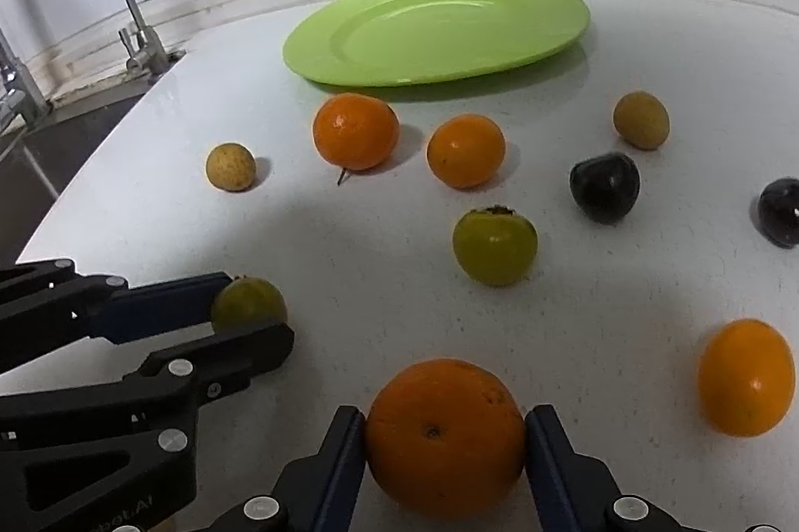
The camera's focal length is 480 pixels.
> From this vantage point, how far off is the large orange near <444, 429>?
10.3 cm.
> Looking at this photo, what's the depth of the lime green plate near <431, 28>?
31.2 cm.
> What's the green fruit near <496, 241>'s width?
2.8 cm.
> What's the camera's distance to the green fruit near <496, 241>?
15.5 cm.
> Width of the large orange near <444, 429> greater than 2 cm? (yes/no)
Yes.
